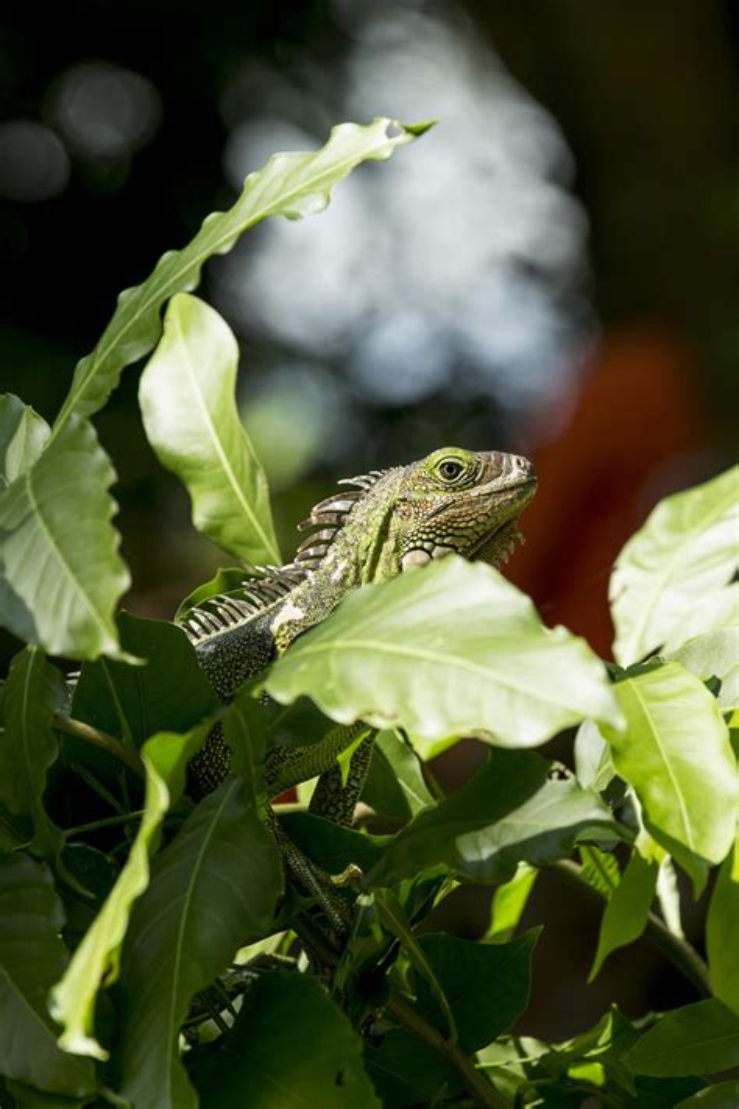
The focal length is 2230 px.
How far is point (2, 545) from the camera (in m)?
0.798
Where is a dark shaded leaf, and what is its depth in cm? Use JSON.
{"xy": [499, 822], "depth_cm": 84.6}
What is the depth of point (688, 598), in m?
1.004
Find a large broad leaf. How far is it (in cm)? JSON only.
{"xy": [220, 237], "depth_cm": 88.5}
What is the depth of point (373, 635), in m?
0.784
